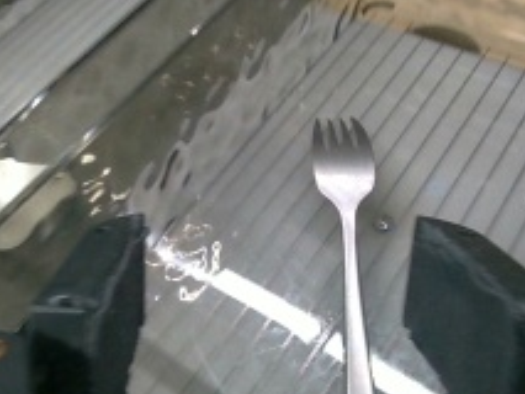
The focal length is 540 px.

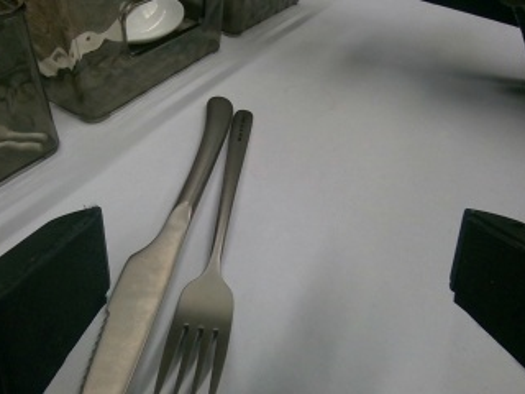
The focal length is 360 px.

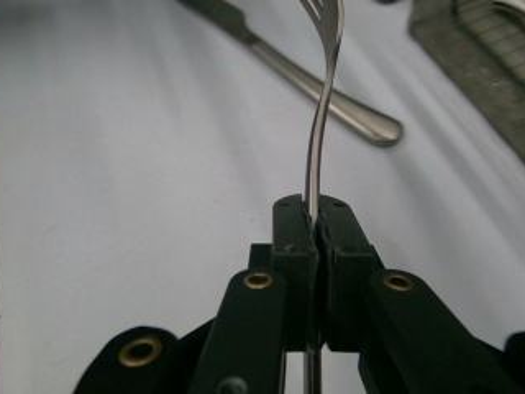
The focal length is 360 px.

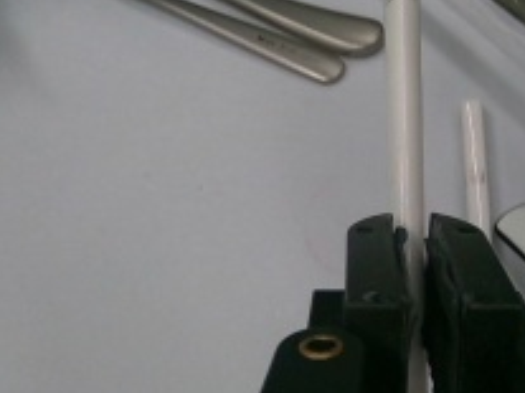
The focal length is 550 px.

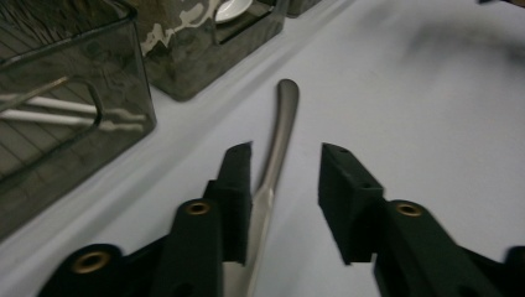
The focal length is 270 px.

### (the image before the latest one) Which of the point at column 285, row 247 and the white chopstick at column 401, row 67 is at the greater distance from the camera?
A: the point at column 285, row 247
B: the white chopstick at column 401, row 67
A

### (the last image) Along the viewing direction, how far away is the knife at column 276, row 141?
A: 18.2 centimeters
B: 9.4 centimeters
A

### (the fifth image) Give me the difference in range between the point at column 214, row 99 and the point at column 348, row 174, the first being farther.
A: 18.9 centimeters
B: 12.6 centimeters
B

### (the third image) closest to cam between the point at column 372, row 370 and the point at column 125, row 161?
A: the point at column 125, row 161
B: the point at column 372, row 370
B

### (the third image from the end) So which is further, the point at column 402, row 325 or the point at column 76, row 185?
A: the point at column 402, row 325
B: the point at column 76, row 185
B

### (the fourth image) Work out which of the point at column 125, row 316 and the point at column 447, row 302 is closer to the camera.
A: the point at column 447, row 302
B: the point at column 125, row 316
A

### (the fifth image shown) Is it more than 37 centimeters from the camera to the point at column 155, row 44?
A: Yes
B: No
B

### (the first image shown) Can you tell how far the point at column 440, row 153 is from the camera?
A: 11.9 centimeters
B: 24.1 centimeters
B

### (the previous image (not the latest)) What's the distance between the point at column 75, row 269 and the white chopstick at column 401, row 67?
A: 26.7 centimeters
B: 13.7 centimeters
B

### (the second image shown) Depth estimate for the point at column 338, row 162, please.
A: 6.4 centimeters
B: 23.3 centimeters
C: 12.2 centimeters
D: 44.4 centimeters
B

